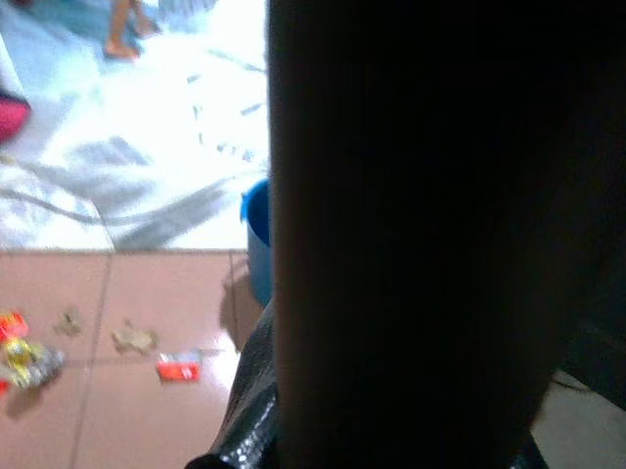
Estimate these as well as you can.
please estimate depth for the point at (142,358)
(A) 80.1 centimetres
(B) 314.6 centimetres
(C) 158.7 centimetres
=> A
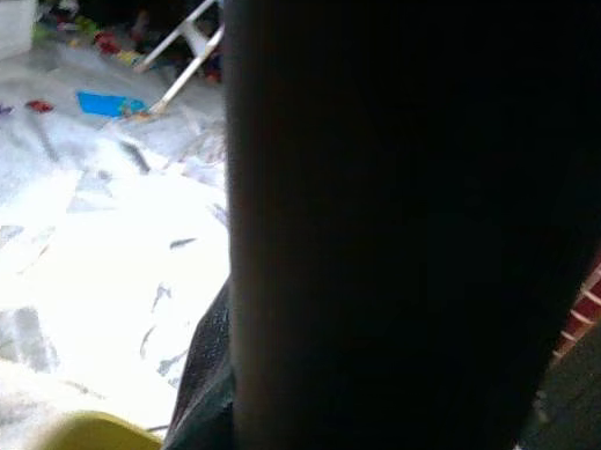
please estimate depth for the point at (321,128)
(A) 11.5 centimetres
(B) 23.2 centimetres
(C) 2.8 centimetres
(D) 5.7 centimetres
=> D
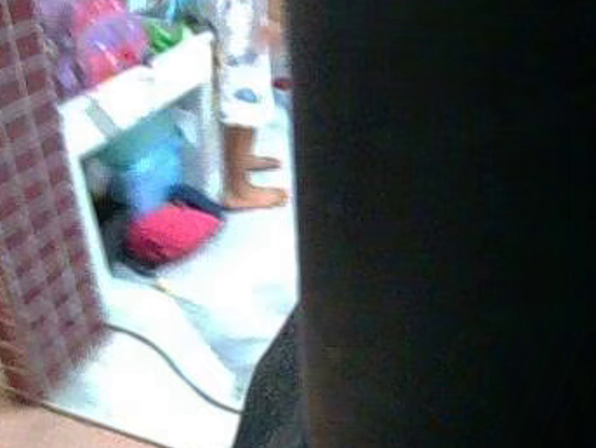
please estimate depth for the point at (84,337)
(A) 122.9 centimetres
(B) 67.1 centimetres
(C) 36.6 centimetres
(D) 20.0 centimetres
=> A
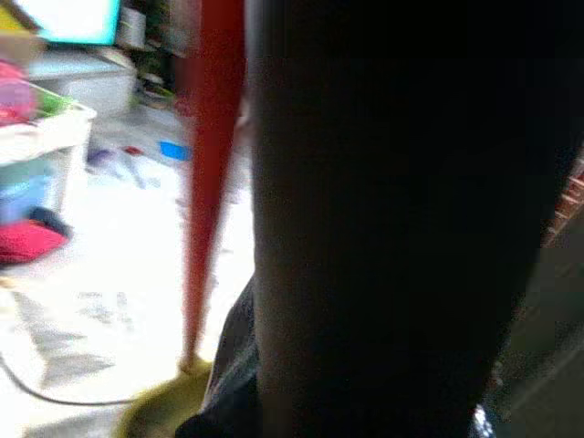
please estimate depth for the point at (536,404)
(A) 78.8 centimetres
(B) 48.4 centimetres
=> B
